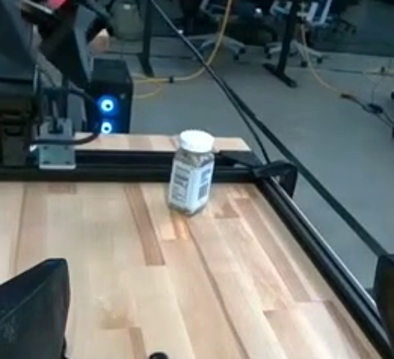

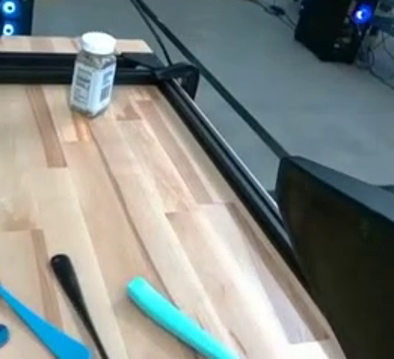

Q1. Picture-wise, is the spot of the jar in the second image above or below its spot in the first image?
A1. above

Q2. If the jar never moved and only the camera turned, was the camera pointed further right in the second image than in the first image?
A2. yes

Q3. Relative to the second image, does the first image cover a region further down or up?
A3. up

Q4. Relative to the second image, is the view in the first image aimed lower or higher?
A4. higher

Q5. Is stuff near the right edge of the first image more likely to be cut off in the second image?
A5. no

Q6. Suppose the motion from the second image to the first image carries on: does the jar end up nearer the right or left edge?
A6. right

